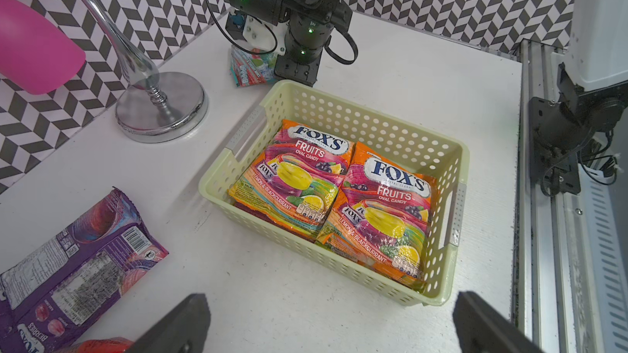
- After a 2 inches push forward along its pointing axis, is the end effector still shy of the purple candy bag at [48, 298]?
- Yes.
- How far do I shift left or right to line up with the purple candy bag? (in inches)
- Left: 11.9 inches.
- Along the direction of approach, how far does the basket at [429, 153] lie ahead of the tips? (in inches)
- 10.9 inches.
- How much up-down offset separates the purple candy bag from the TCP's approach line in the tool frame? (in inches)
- Down: 7.1 inches.
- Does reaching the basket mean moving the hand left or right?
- Right.
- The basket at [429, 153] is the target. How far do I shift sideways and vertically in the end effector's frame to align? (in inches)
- Right: 6.5 inches, then down: 3.4 inches.
